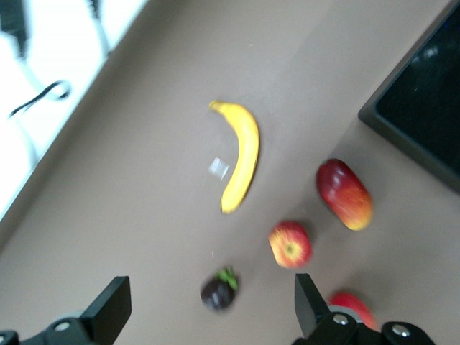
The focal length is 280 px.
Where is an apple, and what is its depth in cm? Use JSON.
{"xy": [288, 238], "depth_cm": 44.2}
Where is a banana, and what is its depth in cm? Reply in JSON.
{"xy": [237, 115], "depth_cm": 45.7}
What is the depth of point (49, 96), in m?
0.446
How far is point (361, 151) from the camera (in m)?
0.463
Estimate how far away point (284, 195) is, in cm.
48.7
